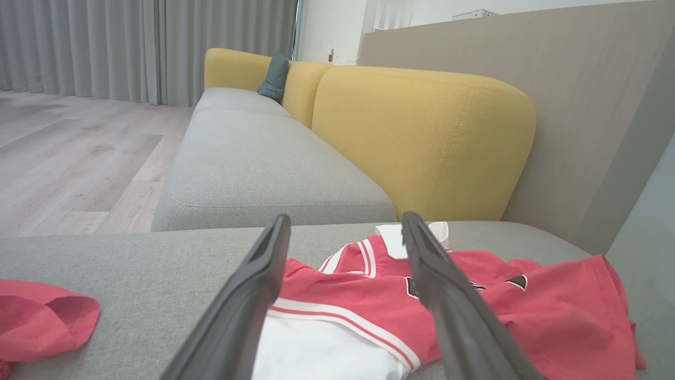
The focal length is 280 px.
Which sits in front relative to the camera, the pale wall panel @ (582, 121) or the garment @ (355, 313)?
The nearer one is the garment.

